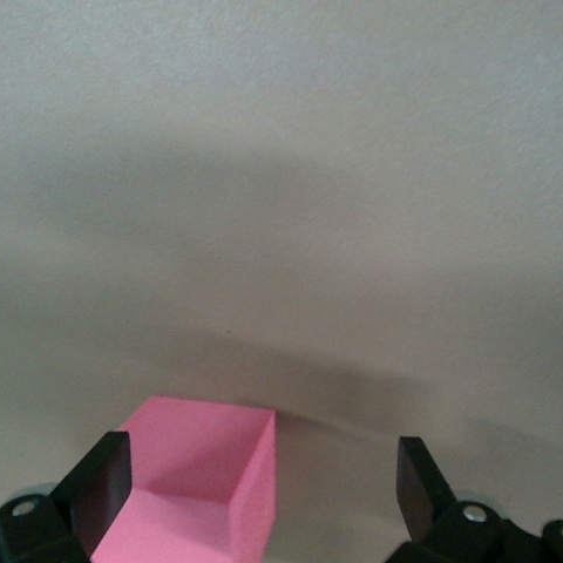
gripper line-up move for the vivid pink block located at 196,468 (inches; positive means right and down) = -1.0, 0.1
